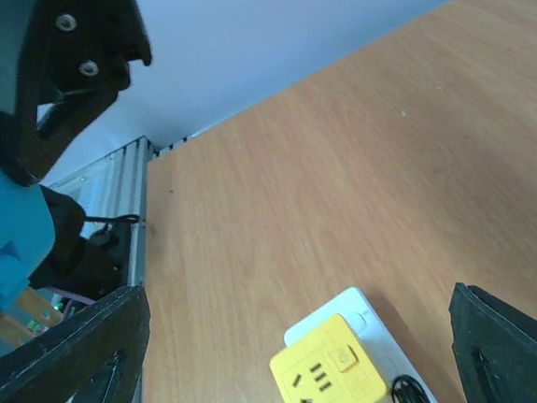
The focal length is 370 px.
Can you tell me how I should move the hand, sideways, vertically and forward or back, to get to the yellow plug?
right 1.8 cm, then down 13.5 cm, then forward 8.2 cm

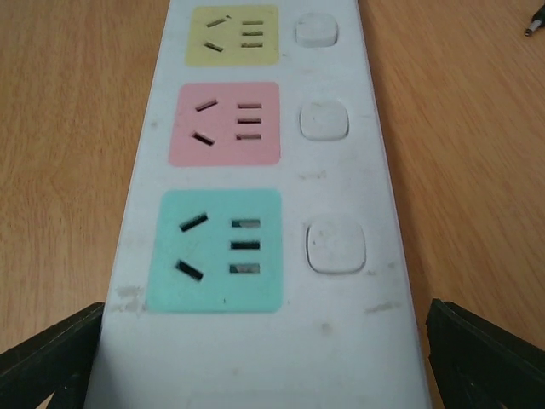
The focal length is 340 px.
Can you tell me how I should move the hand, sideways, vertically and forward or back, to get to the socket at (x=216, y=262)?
left 1.5 cm, then up 2.0 cm, then forward 0.1 cm

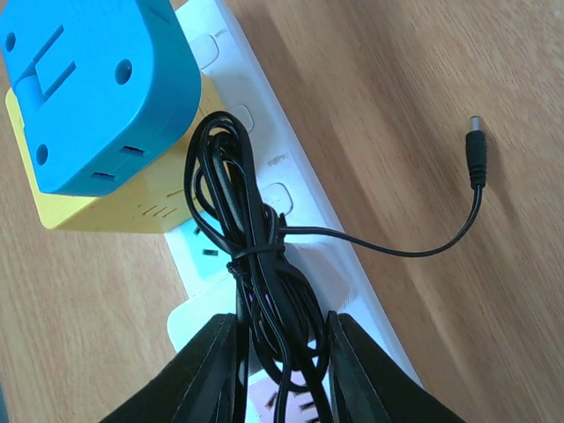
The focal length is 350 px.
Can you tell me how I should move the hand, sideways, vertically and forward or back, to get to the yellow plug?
left 4.9 cm, then up 1.8 cm, then forward 4.5 cm

